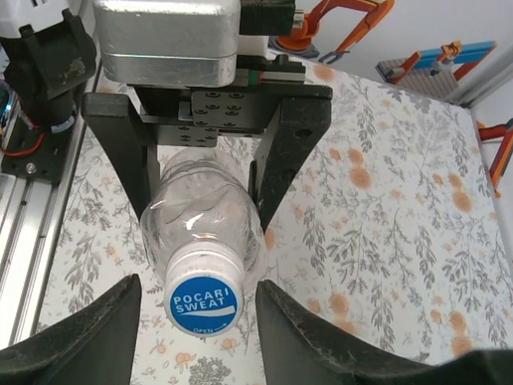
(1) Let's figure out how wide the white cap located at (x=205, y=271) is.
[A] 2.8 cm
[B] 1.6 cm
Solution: A
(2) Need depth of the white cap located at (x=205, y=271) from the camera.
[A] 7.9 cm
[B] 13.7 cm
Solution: B
